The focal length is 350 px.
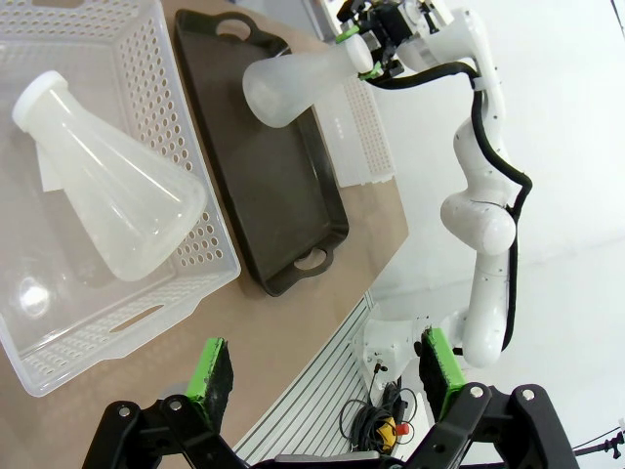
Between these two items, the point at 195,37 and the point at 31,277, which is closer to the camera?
the point at 31,277

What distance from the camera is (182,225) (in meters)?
0.243

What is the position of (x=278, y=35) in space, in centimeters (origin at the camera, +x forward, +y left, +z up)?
(61.6, 6.6, 40.1)

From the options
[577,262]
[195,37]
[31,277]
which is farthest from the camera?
[577,262]

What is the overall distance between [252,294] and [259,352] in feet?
0.239

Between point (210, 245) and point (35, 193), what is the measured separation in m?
0.164

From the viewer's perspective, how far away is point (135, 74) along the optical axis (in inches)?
11.61

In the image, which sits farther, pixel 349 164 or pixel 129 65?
pixel 349 164

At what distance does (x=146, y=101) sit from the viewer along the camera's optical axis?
0.975 feet

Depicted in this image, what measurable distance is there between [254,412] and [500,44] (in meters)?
1.608

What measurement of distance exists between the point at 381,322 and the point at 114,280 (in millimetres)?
858

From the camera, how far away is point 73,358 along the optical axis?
18.0 cm

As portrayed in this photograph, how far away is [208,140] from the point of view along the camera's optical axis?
15.66 inches

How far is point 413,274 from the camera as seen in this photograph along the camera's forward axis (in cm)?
172.7

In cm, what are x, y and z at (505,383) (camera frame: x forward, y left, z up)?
(164.0, -106.5, -79.5)

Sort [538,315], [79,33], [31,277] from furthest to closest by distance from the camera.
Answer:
1. [538,315]
2. [79,33]
3. [31,277]

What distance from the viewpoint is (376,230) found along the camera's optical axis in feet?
2.835

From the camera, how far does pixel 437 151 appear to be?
151.1 cm

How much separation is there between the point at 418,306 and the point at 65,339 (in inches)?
67.89

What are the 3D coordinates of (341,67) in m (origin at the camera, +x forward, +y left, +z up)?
(0.416, -0.037, 0.219)

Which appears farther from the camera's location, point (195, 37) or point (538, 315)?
point (538, 315)

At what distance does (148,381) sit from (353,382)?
2.424 feet

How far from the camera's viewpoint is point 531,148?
4.346 feet
